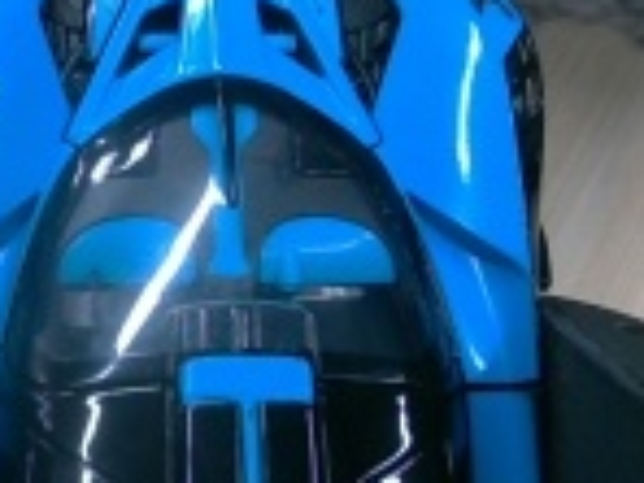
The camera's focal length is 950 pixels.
* **distance pixel 337,319 to the blue toy car at 219,345:** 1.1 cm
* **distance pixel 345,132 to pixel 332,245:** 1.1 cm
* **distance pixel 285,245 to pixel 97,6:** 3.0 cm
